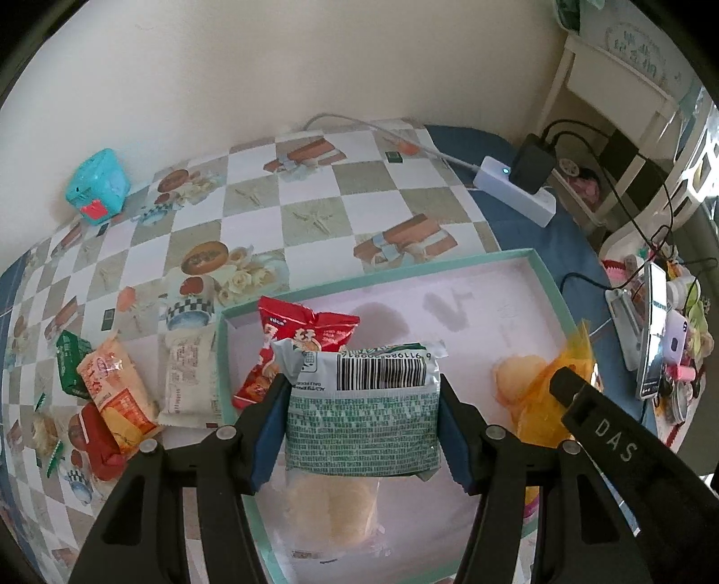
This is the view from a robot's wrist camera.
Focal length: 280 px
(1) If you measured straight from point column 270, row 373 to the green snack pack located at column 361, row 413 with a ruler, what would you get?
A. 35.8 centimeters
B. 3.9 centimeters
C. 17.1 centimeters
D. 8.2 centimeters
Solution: D.
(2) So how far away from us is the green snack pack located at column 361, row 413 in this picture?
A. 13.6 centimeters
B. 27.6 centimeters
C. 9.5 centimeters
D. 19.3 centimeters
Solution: C.
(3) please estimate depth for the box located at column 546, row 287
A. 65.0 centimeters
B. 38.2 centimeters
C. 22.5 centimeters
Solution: C.
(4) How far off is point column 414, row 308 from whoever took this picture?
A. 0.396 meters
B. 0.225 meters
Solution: B.
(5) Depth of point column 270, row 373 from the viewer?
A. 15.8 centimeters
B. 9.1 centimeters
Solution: A.
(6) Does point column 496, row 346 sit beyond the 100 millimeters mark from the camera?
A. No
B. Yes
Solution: B.
